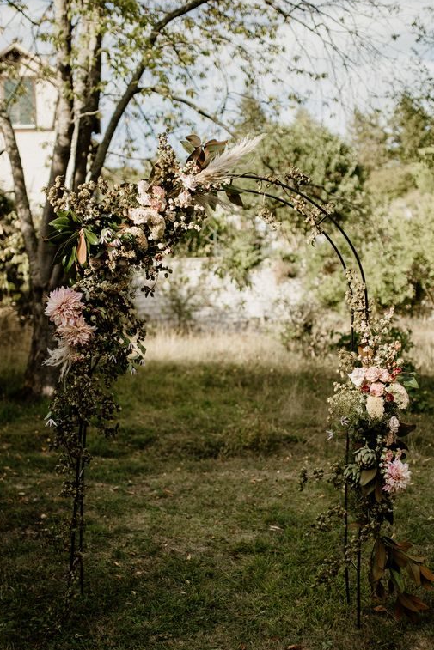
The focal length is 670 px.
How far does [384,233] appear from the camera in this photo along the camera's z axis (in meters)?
13.1

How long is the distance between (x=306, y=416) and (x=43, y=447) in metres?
3.45

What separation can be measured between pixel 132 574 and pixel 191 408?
4.57 m

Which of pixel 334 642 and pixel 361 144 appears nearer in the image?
pixel 334 642

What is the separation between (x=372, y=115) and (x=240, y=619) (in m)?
7.53

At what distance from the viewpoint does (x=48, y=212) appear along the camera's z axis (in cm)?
947

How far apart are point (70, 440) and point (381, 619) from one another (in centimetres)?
228

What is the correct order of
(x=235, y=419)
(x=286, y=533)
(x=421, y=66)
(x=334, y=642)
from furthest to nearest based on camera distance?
1. (x=421, y=66)
2. (x=235, y=419)
3. (x=286, y=533)
4. (x=334, y=642)

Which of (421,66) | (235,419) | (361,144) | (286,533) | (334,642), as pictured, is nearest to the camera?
(334,642)

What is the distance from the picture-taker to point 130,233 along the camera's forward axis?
394 cm

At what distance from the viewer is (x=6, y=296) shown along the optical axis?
12830 millimetres

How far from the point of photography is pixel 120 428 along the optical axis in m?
8.46

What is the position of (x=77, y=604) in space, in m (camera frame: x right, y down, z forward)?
(-0.92, 1.86, 4.42)

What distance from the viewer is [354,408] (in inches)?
161

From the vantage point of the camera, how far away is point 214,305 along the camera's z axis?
1442 cm

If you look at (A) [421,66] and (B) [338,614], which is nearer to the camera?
(B) [338,614]

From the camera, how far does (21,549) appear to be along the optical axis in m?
5.25

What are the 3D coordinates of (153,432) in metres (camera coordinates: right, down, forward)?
(-0.80, 1.36, 8.49)

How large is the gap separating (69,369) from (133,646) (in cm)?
170

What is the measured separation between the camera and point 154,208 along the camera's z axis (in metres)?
3.96

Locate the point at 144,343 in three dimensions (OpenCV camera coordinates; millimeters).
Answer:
(-1307, 329, 12218)

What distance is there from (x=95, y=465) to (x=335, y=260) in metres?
8.53

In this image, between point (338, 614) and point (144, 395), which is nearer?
point (338, 614)
